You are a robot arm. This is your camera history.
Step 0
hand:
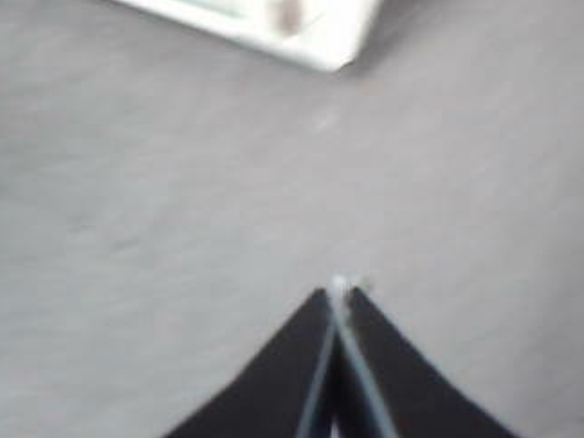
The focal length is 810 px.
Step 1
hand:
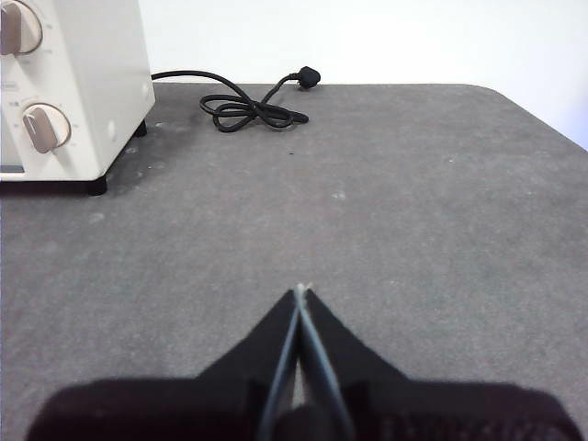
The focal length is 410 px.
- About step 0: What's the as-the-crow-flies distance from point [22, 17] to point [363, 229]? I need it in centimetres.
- about 24.7 centimetres
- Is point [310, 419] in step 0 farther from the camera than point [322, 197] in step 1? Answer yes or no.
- no
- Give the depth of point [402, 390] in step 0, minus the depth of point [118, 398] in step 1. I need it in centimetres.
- 4.2 centimetres
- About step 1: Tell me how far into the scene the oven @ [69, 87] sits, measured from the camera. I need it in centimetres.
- about 32.3 centimetres
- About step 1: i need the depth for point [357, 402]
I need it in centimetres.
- about 6.3 centimetres
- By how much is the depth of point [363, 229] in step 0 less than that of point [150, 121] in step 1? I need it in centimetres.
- 12.7 centimetres
